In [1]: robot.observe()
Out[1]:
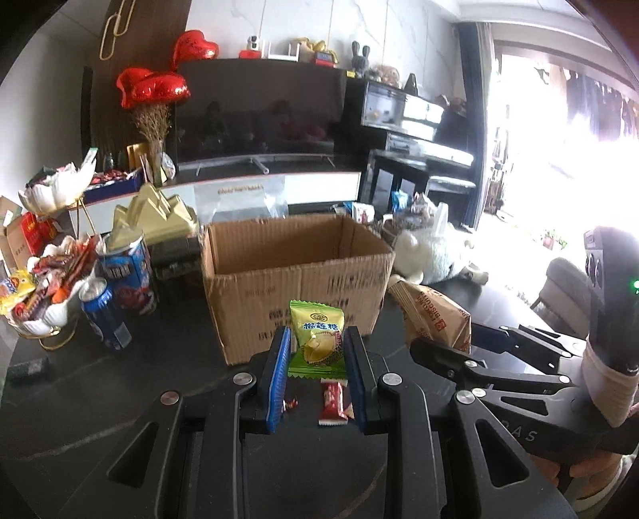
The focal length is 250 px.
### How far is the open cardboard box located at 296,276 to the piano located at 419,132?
approx 217.4 centimeters

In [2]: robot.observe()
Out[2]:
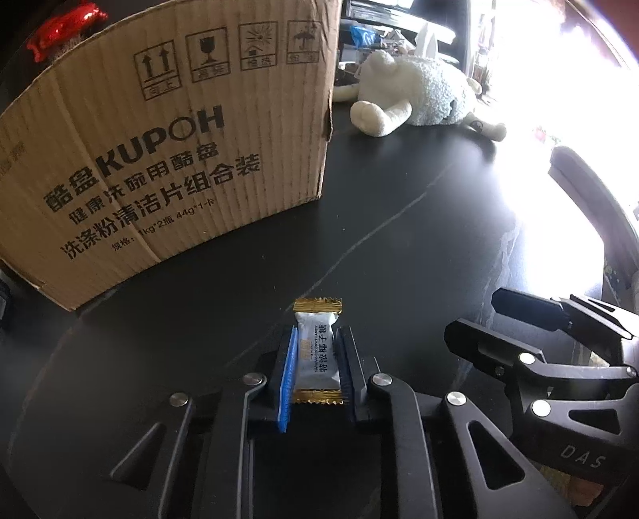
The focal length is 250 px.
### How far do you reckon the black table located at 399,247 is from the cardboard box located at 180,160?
My estimate is 15.3 centimeters.

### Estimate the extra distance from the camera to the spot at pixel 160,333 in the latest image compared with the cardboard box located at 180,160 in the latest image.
Around 3.1 centimeters, I think.

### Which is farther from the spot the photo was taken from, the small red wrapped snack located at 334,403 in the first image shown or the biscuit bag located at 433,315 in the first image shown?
It's the small red wrapped snack.

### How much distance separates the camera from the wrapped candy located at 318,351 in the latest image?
Depth: 11.8 centimeters.

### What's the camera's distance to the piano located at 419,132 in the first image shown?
Roughly 178.4 centimeters.

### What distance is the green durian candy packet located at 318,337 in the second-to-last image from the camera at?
Estimated at 12.0 centimeters.

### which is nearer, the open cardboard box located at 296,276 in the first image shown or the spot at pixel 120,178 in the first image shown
Going with the open cardboard box located at 296,276 in the first image shown.

